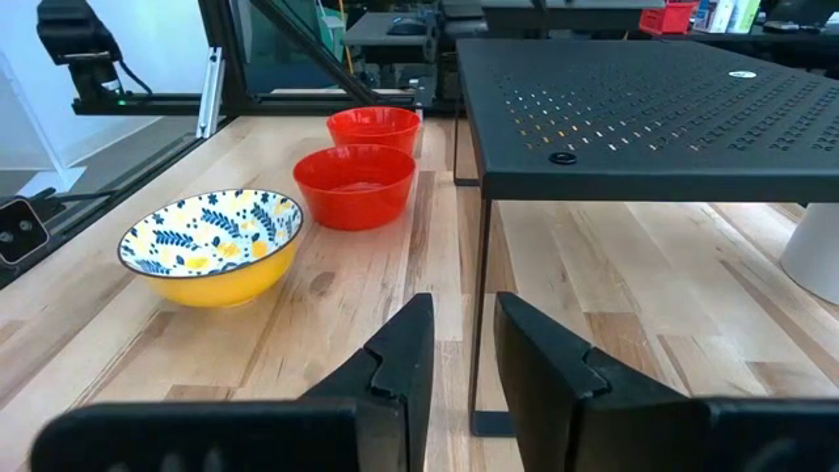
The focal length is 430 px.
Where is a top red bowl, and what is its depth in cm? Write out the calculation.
Location: (371, 125)
Endpoints: (327, 120), (416, 133)
Size in the image = sqrt((416 - 327)^2 + (133 - 120)^2) = 90 px
Real size ≈ 11.0 cm
Distance = focal length * real size / size in the image = 430 * 11.0 / 90 = 52.6 cm
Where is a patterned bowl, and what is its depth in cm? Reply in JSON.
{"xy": [211, 248], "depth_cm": 34.6}
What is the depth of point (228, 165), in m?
0.546
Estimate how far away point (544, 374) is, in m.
0.071
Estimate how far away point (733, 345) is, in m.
0.281
